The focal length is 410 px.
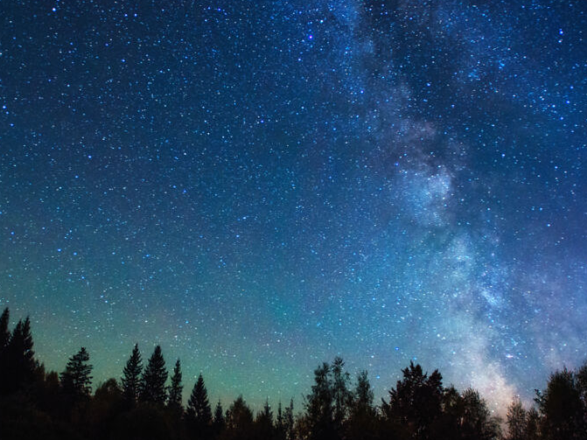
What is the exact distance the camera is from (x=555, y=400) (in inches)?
1402

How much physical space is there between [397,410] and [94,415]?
36.3 meters

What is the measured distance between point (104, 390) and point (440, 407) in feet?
187

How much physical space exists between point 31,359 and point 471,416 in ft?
217

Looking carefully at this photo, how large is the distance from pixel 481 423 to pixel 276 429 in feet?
83.1

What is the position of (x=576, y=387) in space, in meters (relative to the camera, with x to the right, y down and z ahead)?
(22.34, 13.50, 34.86)

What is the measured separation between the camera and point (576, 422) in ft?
111

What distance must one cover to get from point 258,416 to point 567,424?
2555 cm

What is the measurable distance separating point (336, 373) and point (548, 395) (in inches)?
836

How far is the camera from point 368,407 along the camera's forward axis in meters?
45.6

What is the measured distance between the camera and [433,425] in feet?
144

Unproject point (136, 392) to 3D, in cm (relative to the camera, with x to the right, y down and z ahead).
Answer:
(-2700, 2943, 6675)

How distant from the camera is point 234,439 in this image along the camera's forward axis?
3764cm

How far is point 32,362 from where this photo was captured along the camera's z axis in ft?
211

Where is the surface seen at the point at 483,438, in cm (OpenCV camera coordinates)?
(1986, 2337, 4542)

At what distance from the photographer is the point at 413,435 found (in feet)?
153

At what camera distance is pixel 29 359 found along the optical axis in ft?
207

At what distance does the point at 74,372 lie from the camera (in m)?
63.6
